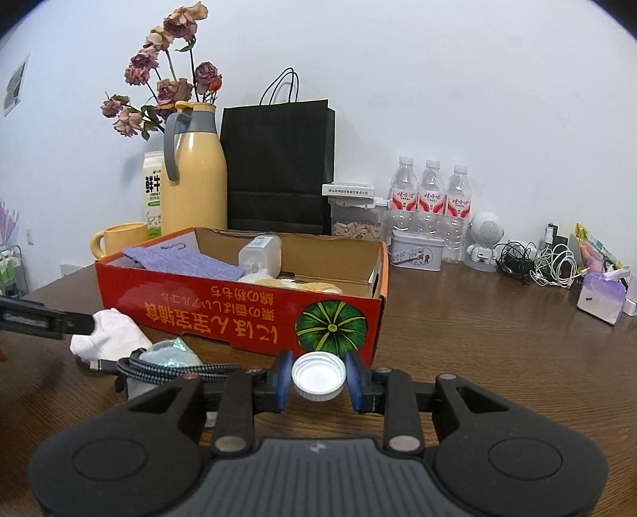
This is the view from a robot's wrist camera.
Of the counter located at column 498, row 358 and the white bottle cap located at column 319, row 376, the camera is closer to the white bottle cap.
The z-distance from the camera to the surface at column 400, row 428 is 6.3 cm.
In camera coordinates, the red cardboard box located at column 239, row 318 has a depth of 25.3 cm.
